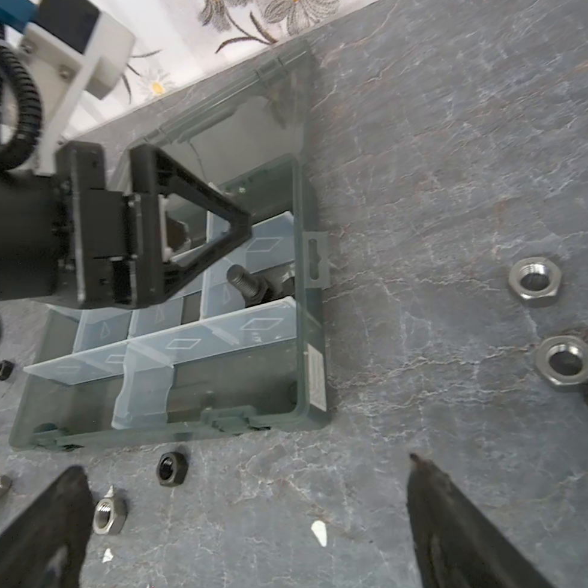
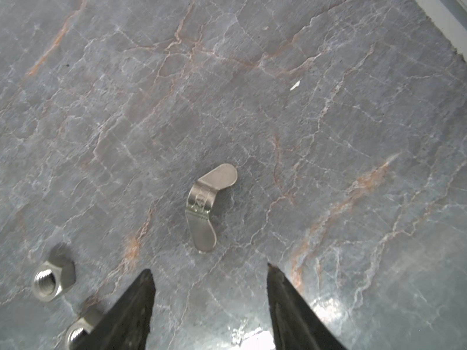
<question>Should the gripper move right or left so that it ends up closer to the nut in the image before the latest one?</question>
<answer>Right.</answer>
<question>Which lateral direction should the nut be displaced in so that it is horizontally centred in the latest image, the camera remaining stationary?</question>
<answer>Right.</answer>
